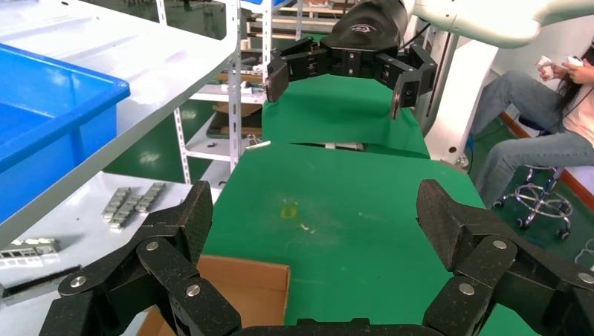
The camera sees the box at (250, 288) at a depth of 52 centimetres.
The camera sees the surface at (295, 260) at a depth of 58 centimetres.
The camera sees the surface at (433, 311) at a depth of 8 centimetres.
